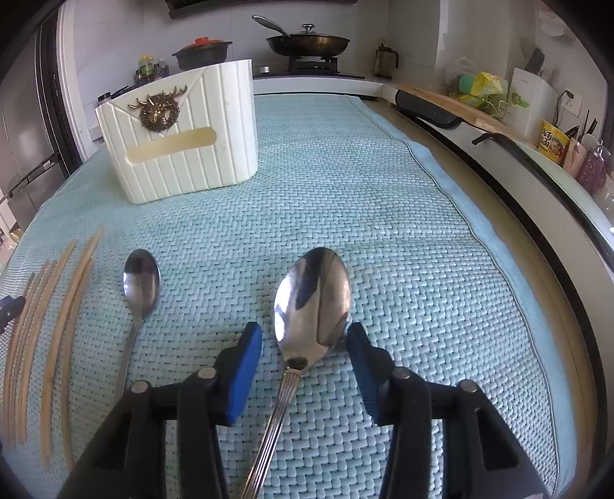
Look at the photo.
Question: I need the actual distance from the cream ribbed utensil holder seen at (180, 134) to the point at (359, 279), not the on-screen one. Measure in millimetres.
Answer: ~193 millimetres

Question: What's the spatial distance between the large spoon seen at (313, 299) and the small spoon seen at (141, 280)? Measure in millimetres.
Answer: ~109 millimetres

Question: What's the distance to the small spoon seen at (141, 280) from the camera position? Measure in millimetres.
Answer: ~125 millimetres

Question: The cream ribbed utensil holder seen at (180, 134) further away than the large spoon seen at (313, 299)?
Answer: yes

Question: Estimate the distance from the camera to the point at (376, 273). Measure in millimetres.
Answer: ~151 millimetres

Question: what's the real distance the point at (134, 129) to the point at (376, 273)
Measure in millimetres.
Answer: ~239 millimetres

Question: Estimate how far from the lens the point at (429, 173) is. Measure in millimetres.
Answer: ~251 millimetres

